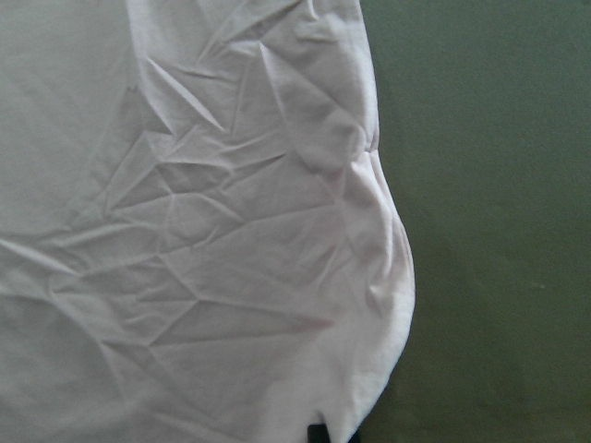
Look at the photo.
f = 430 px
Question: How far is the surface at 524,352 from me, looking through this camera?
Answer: Around 0.170 m.

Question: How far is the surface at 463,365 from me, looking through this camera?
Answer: Around 0.172 m.

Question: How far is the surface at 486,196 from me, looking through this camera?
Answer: Around 0.179 m.

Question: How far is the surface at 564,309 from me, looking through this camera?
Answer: Around 0.170 m.

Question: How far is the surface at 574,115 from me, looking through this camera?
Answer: Around 0.180 m.

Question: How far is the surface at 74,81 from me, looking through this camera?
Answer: Around 0.202 m.

